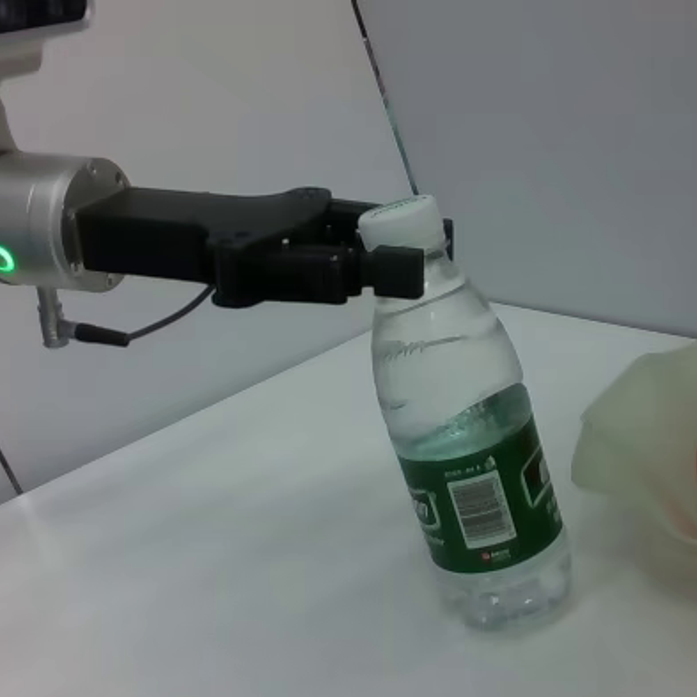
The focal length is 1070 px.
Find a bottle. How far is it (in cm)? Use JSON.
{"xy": [453, 398], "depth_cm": 40.9}
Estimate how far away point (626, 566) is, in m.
0.48
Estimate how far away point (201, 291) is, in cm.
87.0
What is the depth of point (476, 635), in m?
0.46
